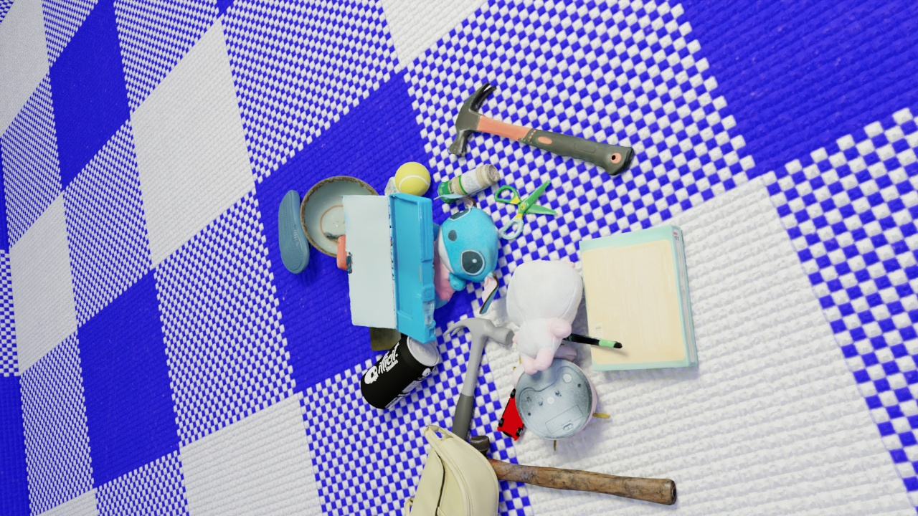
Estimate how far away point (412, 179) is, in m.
1.165
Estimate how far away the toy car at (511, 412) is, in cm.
104.9
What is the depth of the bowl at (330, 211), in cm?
127.1
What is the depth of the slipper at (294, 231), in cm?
140.3
